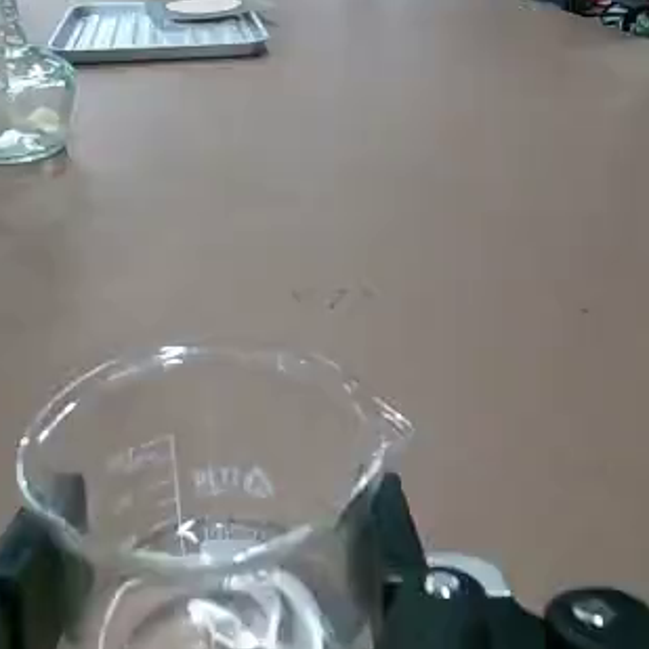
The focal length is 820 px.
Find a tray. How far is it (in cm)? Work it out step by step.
Location: (101, 32)
Edges: (53, 35), (263, 25)
Span in the image = √((263 - 53)² + (35 - 25)²) = 210 px
Physical span ≈ 20.5 cm
Distance = focal length · physical span / span in the image = 820 · 20.5 / 210 = 80.0 cm
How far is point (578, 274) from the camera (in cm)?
33.3
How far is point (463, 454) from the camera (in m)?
0.23
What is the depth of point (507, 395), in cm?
25.8
